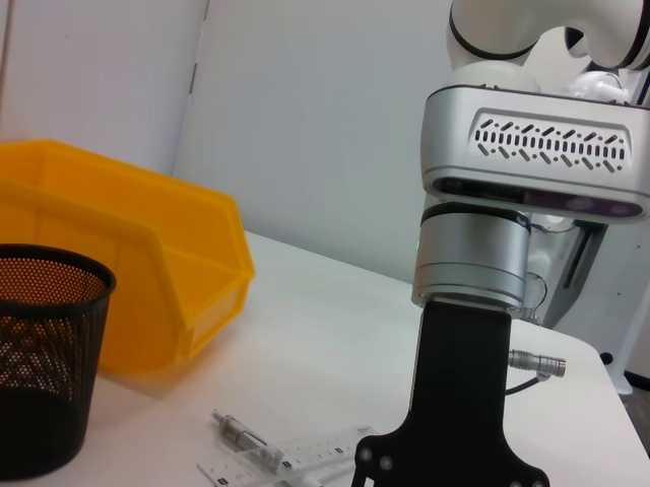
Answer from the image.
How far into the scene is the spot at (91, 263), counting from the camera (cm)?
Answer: 36.7 centimetres
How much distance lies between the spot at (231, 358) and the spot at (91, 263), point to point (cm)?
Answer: 18.2 centimetres
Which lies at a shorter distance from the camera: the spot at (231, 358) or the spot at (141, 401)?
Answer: the spot at (141, 401)
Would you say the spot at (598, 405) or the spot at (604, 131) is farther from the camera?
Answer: the spot at (598, 405)
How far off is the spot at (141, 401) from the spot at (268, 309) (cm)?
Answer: 21.9 centimetres
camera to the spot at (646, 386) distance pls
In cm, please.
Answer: 255.4 centimetres
